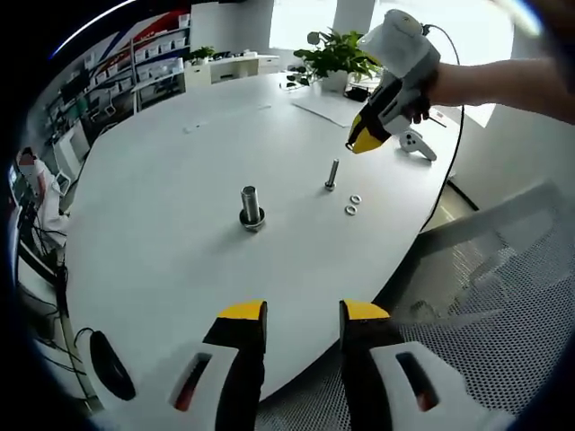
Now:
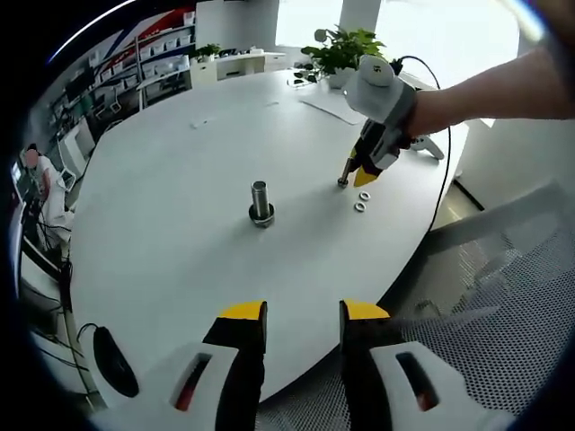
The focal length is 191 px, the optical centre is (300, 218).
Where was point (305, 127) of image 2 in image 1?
[296, 131]
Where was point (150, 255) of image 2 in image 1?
[144, 259]
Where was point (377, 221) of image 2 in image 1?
[369, 223]
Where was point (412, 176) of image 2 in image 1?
[405, 177]
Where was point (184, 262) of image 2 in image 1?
[177, 266]
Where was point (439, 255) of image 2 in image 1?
[432, 256]
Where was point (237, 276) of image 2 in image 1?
[229, 279]
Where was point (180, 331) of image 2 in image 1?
[174, 335]
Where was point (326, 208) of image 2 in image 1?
[317, 211]
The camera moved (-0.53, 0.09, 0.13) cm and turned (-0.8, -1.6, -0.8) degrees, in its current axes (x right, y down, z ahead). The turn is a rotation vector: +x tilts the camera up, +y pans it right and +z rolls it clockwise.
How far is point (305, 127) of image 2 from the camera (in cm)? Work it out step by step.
Match in image 1: (296, 131)
Lens distortion: too large to triangulate
Depth by eye ≈ 45.5 cm
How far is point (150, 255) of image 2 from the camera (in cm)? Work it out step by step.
Match in image 1: (144, 259)
Lens distortion: too large to triangulate
Depth by eye ≈ 21.6 cm
